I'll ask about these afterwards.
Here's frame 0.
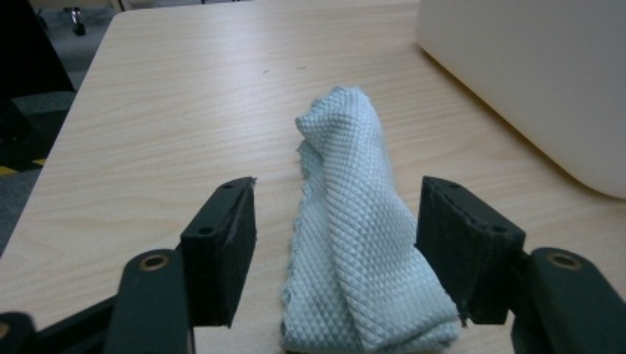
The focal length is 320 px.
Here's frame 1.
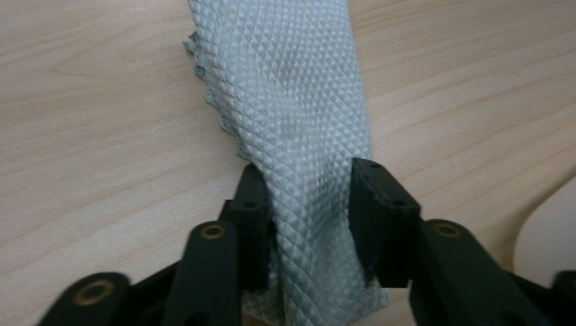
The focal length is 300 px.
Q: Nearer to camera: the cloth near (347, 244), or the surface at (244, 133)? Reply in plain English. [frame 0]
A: It looks like the cloth near (347, 244) is nearer.
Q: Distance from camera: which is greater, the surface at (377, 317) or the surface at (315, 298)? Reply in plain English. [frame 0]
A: The surface at (315, 298) is the more distant one.
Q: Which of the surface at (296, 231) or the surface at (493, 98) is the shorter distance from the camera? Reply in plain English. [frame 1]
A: That would be the surface at (296, 231).
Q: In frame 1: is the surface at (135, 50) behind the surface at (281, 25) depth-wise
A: yes
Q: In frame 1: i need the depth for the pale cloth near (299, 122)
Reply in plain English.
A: Its depth is about 9.4 centimeters.
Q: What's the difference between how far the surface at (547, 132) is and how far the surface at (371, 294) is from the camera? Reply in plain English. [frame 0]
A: I'd say 10.0 centimeters.
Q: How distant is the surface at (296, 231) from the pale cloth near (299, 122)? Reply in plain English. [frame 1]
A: About 3.4 centimeters apart.
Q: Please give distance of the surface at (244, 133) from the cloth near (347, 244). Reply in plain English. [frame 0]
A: My estimate is 13.8 centimeters.
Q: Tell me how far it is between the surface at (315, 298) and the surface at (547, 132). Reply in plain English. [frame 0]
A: Around 18.0 centimeters, point to point.
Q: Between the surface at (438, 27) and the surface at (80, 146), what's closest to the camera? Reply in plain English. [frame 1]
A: The surface at (80, 146) sits closer.
